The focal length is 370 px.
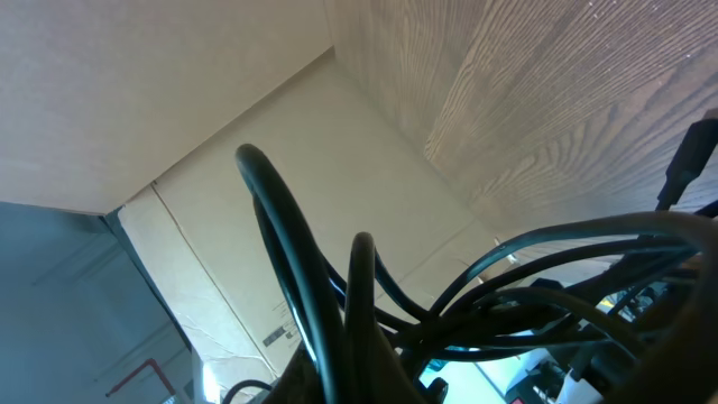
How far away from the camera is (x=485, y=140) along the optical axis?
2.023 feet

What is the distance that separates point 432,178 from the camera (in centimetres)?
100.7

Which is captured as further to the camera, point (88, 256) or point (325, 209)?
point (88, 256)

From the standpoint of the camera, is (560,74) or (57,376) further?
(57,376)

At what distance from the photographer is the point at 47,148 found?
2.187ft

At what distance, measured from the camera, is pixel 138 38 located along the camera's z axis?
23.42 inches

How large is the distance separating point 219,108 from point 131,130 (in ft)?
0.699

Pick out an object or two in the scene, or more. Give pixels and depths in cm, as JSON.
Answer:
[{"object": "tan wall", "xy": [222, 120], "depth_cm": 97.6}]

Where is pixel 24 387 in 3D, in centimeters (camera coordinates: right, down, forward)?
(-259.7, 146.8, 283.6)

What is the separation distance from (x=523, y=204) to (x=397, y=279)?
42.2cm

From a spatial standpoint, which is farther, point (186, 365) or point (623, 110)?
point (186, 365)

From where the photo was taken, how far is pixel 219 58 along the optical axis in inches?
30.08

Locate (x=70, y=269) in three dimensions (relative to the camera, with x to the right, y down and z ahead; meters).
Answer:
(-2.682, 0.655, 3.383)

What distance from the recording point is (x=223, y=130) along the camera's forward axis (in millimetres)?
1077

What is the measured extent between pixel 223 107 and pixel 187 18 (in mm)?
318

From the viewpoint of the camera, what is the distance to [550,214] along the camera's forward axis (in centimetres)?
60.3

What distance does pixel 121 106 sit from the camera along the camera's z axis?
27.51 inches

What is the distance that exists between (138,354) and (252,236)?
3209 mm
